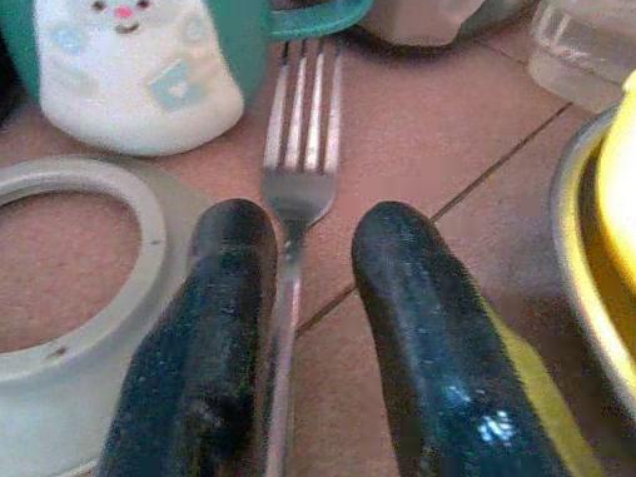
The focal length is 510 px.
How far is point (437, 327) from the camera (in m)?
0.06
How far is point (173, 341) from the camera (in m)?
0.06
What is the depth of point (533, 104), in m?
0.20
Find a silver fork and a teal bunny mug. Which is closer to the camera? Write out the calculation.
Silver fork: at (298, 184), depth ≈ 15.9 cm
Teal bunny mug: at (139, 24), depth ≈ 11.6 cm
Comparison: 11.6 < 15.9
Closer: teal bunny mug
